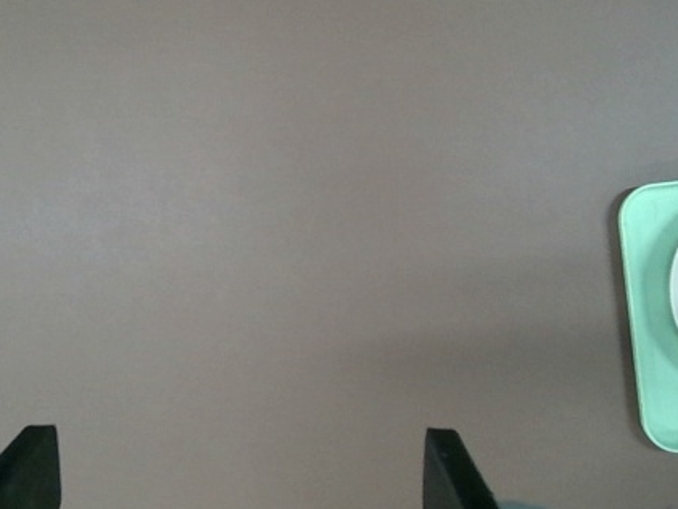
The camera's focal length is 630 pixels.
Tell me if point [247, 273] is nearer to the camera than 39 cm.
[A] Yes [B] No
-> B
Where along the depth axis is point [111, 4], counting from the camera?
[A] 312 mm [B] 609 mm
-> B
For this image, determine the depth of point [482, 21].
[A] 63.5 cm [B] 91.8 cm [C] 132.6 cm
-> A
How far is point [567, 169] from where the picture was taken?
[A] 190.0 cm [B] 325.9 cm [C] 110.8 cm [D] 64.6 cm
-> D
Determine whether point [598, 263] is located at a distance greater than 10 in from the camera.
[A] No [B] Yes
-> B
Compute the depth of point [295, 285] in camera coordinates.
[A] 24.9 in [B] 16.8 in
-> A
